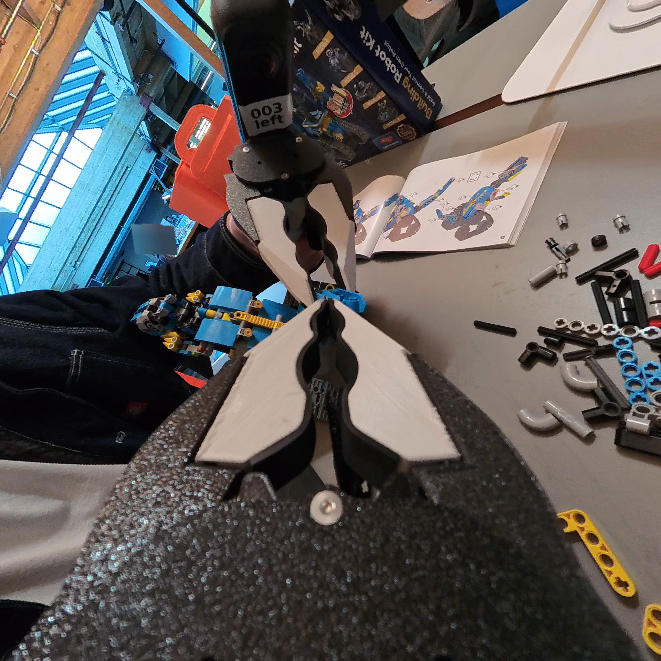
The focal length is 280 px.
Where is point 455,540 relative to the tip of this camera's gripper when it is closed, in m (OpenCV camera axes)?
(0.022, 0.051, -0.105)

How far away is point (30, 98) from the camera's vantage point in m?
3.523

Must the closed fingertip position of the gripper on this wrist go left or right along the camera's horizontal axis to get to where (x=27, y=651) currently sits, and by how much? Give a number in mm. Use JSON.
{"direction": "left", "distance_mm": 43}

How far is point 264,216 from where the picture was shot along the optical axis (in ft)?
0.651

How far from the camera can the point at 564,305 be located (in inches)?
7.34

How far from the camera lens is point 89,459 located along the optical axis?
32.8cm

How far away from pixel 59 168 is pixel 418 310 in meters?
7.285

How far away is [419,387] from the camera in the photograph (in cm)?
8.2

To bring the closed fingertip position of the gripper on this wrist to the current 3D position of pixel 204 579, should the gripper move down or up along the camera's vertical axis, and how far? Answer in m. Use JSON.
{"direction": "down", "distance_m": 0.054}

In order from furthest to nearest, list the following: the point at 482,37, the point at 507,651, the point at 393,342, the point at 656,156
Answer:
the point at 482,37 → the point at 656,156 → the point at 393,342 → the point at 507,651

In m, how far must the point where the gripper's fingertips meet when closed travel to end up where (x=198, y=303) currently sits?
0.222

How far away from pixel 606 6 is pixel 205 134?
2.617 ft

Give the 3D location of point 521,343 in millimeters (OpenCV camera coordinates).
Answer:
(135, 9, 196)

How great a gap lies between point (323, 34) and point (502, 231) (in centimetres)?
31.7

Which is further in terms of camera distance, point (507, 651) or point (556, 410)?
point (556, 410)

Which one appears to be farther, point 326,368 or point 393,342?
point 326,368

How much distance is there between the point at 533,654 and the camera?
0.037 meters

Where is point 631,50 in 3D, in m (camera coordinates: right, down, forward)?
(0.242, -0.225, 0.223)

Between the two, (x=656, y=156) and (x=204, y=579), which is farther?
(x=656, y=156)

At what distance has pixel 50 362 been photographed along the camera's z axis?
32.5 centimetres

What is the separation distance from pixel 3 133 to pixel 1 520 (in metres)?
5.655

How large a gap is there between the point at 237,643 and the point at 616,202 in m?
0.287

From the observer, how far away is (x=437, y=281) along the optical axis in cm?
27.9

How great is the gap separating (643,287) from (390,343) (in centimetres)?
17.2

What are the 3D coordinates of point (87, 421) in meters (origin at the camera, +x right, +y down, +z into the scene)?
(-0.296, 0.111, 0.338)

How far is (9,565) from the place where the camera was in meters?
0.239

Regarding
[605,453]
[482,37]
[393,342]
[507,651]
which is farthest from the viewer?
[482,37]
